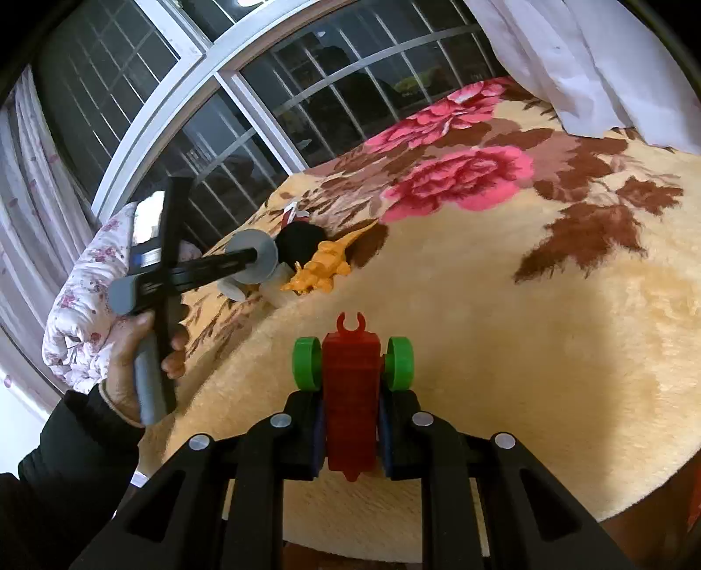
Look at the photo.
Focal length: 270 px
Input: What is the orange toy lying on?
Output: It is lying on the tan floral blanket.
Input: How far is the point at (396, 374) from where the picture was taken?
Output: About 9.1 centimeters
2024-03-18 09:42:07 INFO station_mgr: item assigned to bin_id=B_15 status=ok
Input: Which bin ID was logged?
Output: B_15
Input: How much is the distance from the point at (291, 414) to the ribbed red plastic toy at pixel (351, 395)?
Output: About 2.3 centimeters
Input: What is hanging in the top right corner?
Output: A pale curtain
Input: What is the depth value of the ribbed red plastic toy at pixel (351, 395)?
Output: About 9.3 centimeters
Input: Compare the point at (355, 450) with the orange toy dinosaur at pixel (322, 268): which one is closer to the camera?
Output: The point at (355, 450)
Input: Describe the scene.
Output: A black gripper holds a red plastic toy piece with green wheels or discs on its sides, over a tan blanket with a floral pattern. On the left, a hand in a dark sleeve holds a black and grey device, with an orange toy lying beyond it. Behind are dark windows with bars and pale curtains.
